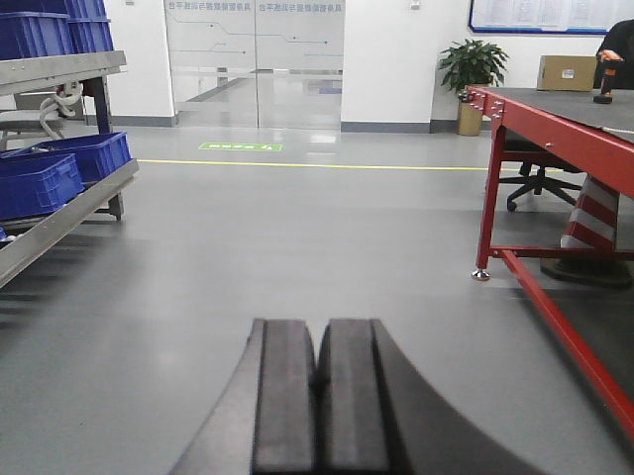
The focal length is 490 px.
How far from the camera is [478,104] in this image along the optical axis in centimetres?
226.0

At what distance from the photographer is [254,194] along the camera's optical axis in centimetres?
323.7

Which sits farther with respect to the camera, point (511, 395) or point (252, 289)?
point (252, 289)

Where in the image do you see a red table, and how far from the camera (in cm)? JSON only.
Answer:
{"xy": [555, 130], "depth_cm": 146.8}

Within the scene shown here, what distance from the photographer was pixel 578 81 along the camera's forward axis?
7.269ft

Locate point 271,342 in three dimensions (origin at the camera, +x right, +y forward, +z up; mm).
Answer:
(-9, 104, -26)

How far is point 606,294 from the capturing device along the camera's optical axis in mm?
2038

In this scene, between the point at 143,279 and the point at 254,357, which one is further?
the point at 143,279

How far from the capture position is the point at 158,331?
5.761 ft

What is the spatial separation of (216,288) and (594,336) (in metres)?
1.44

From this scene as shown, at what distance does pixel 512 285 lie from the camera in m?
2.09

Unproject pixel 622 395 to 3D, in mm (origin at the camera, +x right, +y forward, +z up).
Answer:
(813, 1305, -460)

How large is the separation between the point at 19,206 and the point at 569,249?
223.2cm

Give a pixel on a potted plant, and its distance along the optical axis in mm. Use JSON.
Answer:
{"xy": [470, 70], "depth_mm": 4858}

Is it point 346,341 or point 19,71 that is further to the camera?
point 19,71

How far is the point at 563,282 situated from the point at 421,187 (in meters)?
1.42

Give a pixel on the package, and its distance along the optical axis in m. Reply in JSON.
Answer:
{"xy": [567, 72], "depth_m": 2.211}

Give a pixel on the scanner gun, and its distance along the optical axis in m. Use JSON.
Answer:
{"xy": [605, 85], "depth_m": 1.786}

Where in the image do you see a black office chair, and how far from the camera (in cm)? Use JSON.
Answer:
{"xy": [535, 178], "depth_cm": 305.7}

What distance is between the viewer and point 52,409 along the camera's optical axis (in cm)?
139.7

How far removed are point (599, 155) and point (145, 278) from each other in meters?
1.74

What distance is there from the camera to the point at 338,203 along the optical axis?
308.3 centimetres
